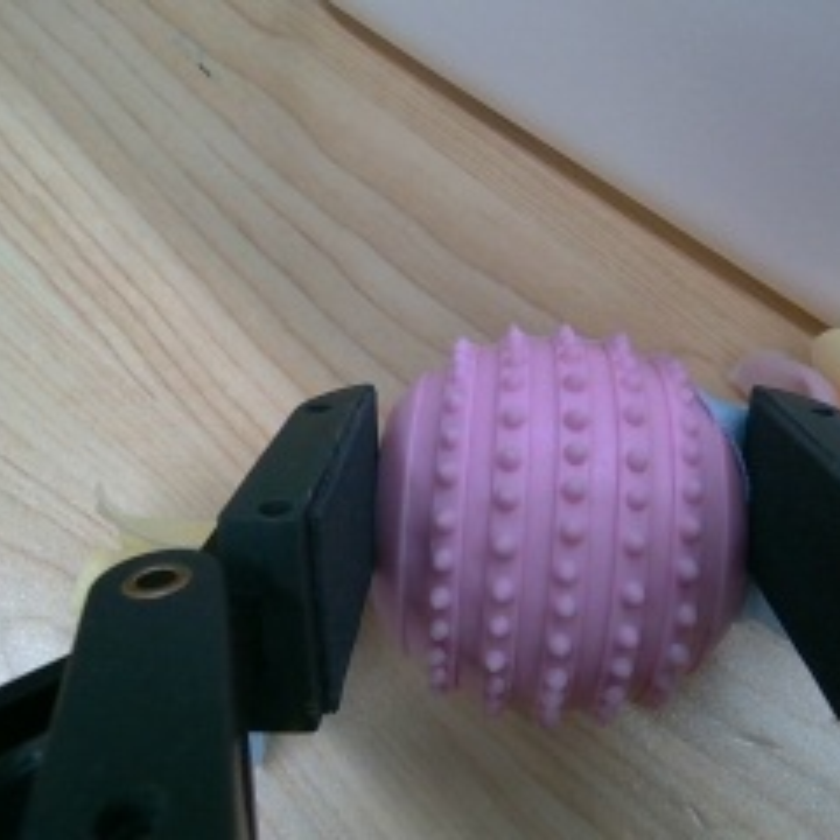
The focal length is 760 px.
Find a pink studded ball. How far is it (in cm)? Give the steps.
Location: (565, 516)
Edges: (383, 526), (743, 526)
Size in the image = 743 - 383 = 360 px
True size ≈ 4.6 cm
Distance = focal length · true size / size in the image = 760 · 4.6 / 360 = 9.7 cm
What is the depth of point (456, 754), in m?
0.127
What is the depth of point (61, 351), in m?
0.155
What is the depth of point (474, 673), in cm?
9.4
